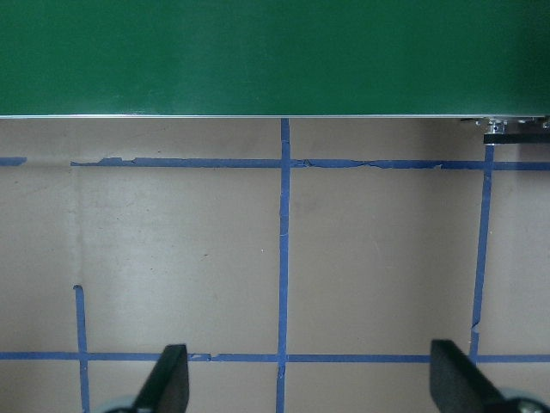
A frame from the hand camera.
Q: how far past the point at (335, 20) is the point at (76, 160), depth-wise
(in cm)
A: 8.7
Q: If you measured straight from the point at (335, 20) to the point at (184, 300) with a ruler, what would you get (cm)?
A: 35.3
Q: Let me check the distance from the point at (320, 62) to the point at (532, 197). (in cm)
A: 30.3
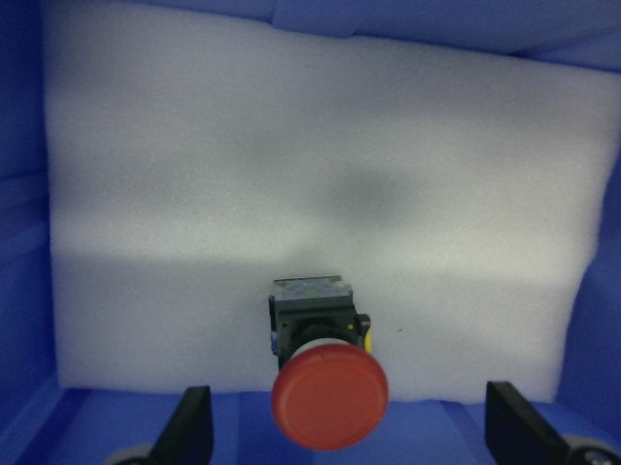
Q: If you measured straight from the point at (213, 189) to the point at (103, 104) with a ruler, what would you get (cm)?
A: 6.1
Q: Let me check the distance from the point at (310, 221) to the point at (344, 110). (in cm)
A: 5.6
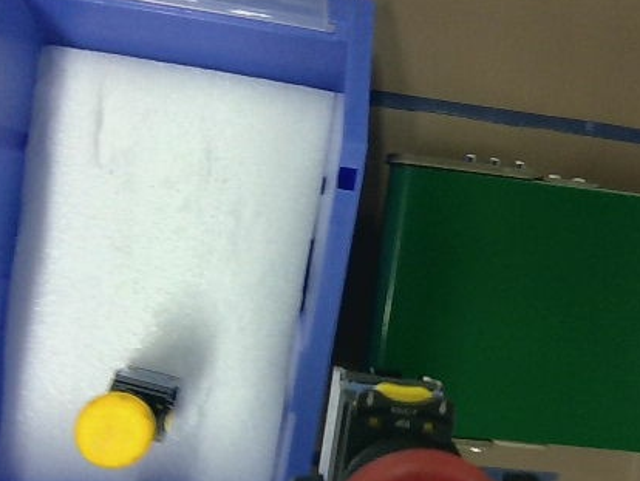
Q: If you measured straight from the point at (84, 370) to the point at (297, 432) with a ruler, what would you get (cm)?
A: 14.3
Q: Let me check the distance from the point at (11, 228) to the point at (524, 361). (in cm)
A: 29.9
